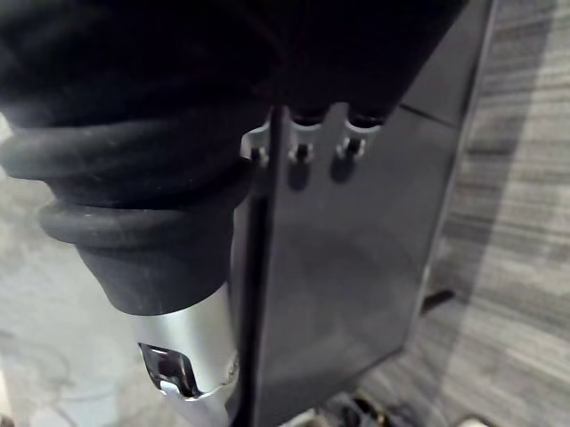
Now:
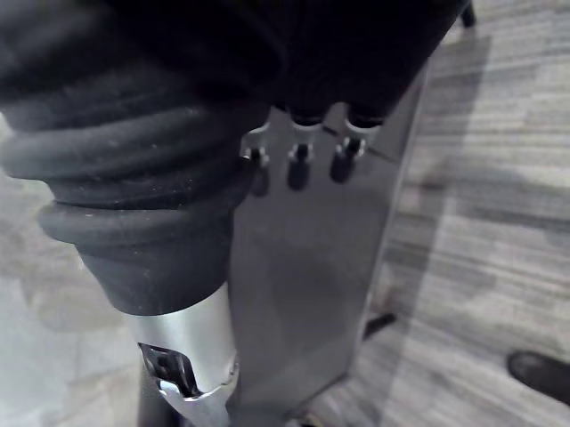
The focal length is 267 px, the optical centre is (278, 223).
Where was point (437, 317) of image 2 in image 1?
[501, 292]
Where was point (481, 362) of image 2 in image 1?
[550, 338]
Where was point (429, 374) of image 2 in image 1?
[490, 351]
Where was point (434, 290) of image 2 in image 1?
[497, 264]
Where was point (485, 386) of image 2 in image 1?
[554, 363]
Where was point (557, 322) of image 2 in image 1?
out of view
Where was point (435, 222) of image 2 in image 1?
[500, 191]
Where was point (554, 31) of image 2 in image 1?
out of view
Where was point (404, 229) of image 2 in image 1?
[462, 200]
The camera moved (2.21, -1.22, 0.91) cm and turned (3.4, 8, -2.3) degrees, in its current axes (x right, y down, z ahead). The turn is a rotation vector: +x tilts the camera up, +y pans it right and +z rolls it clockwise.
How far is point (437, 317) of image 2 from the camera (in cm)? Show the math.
Match in image 1: (501, 292)
Lens distortion: small
Corrected for the turn = (501, 292) rotated by (-3.4, -8, 2.3) degrees = (444, 309)
Parallax in y = 309 - 317 = -8 px, too small to triangulate
Depth ≈ 55.7 cm
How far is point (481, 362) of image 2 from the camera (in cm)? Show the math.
Match in image 1: (550, 338)
Lens distortion: too large to triangulate
Depth ≈ 50.4 cm
